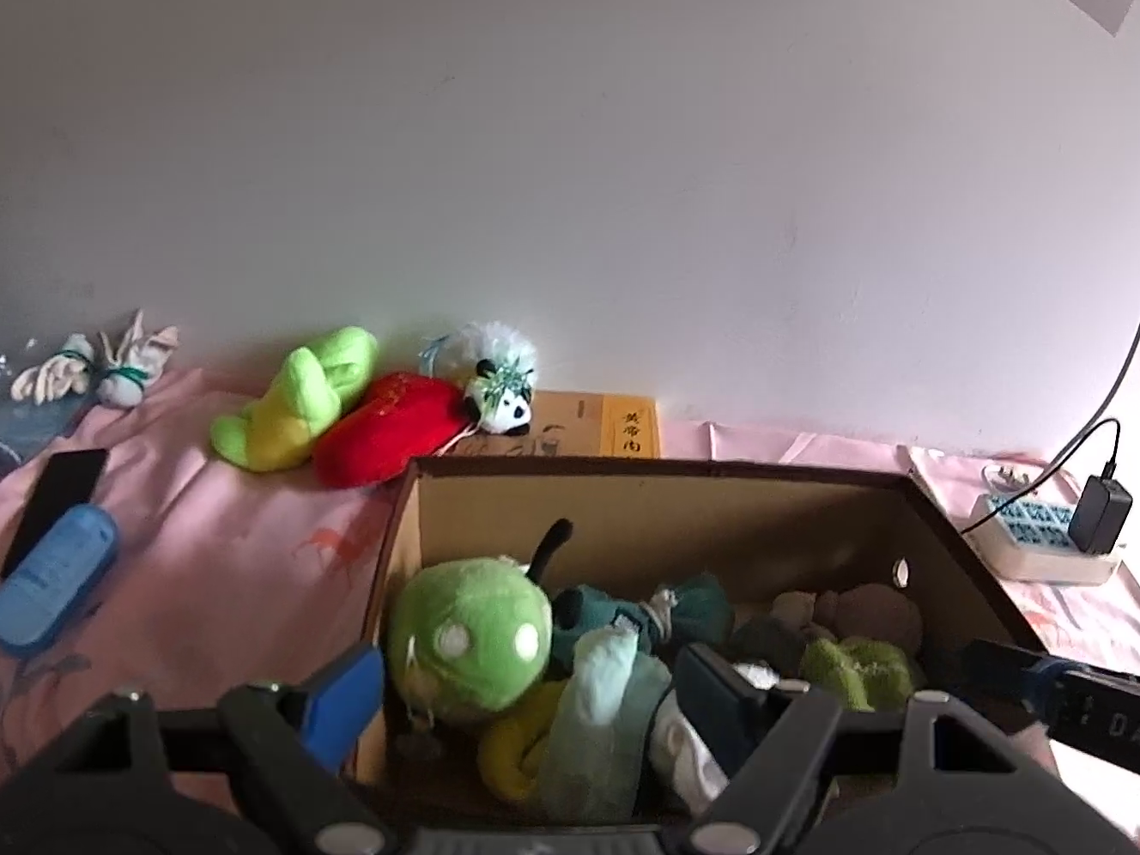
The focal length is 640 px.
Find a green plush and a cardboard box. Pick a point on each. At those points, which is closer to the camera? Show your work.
Green plush: at (469, 631), depth ≈ 26.3 cm
Cardboard box: at (613, 426), depth ≈ 61.1 cm
Compare the depths: 26.3 < 61.1
Closer to the camera: green plush
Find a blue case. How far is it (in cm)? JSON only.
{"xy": [31, 608], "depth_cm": 35.0}
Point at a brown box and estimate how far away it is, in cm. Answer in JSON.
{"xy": [770, 530], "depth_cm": 39.7}
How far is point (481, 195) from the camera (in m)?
0.562
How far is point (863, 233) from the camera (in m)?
0.538
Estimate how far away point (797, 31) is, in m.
0.437
